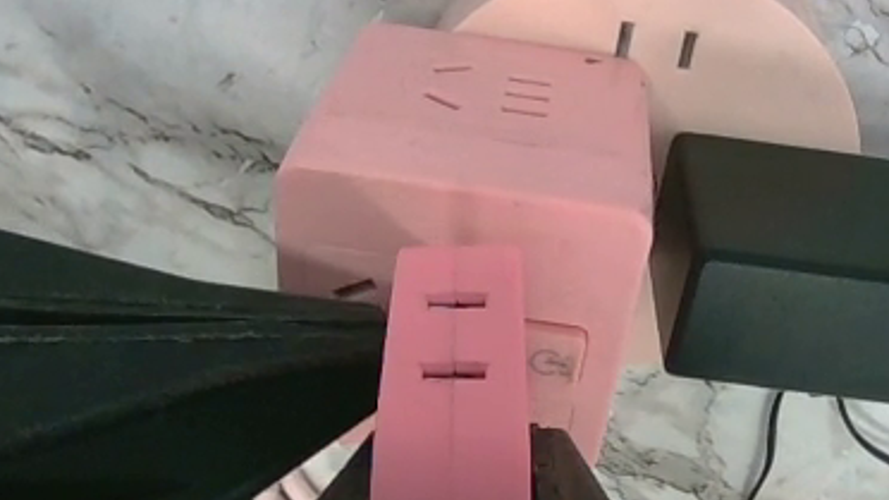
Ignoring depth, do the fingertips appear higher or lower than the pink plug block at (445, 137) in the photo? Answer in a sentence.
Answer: In the photo, the fingertips appear lower than the pink plug block at (445, 137).
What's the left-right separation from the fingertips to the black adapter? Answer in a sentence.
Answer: To be in line with the black adapter, the fingertips should slide 0.060 meters to the right.
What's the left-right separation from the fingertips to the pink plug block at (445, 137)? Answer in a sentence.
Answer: To be in line with the pink plug block at (445, 137), the fingertips should slide 0.006 meters to the left.
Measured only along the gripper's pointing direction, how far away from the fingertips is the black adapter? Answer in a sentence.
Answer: Moving straight along its axis, the tool tip reaches the level of the black adapter after 0.031 meters.
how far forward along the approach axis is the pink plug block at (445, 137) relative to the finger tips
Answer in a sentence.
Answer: The approach-axis offset between the TCP and the pink plug block at (445, 137) is 0.041 meters.
